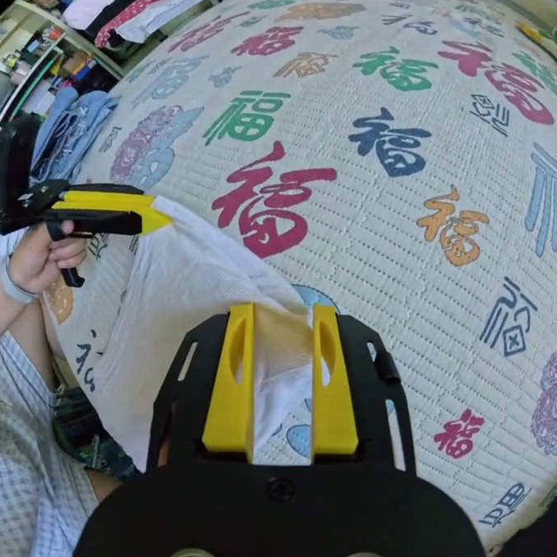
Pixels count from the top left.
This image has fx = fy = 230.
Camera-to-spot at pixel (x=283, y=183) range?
I'd estimate 245 millimetres.
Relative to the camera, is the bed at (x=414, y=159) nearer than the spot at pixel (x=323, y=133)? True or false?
True.
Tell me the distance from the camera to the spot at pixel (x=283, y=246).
Close to 233 millimetres.
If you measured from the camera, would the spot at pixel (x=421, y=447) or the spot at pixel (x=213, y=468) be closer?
The spot at pixel (x=213, y=468) is the nearer one.
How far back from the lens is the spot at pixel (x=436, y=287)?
The camera is 184 millimetres from the spot at pixel (x=436, y=287).
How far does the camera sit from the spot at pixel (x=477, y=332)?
The depth is 164 millimetres.
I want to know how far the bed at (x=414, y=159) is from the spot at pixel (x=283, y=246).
roughly 173 millimetres
